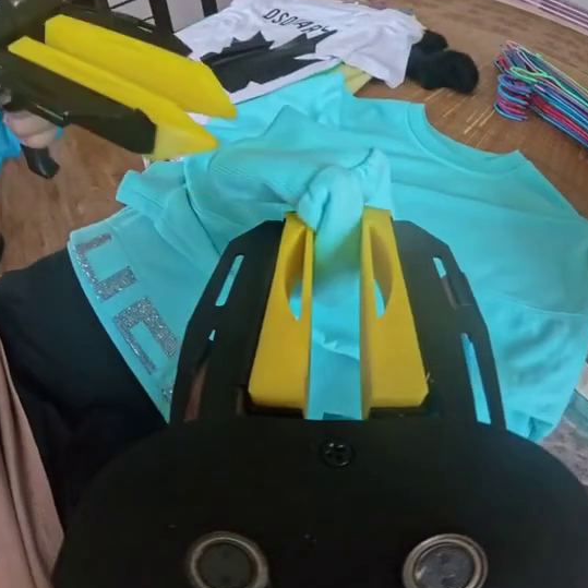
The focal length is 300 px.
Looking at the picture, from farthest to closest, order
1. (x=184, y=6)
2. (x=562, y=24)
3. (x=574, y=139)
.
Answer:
(x=184, y=6) > (x=562, y=24) > (x=574, y=139)

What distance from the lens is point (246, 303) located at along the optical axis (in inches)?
3.32

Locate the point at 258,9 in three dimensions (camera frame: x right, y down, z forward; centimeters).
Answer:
(-15.5, -89.1, 69.3)

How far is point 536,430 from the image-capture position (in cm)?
26.7

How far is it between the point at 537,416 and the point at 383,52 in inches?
29.42

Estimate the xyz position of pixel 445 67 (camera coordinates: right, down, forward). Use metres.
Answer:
(0.345, -0.507, 0.504)

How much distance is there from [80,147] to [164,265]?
2.08 m

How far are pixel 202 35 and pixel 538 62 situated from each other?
3.155 ft

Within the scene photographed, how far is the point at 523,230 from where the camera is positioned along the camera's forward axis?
0.35 m

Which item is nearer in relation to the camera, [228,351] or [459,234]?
[228,351]

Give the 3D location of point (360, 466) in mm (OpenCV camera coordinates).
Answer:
(11, 31, 51)

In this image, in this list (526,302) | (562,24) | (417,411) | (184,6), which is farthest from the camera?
(184,6)

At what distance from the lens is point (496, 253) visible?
1.117 ft

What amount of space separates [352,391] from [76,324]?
0.965ft

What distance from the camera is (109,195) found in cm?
140.0

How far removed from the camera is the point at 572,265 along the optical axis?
1.015 ft

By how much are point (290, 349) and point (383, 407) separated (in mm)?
25

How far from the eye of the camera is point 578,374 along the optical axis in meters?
0.26

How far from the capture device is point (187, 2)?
2086mm

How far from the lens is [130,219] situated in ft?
1.20

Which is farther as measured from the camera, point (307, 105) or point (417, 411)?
point (307, 105)

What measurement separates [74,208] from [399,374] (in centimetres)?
184.7

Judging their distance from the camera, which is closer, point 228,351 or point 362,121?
point 228,351
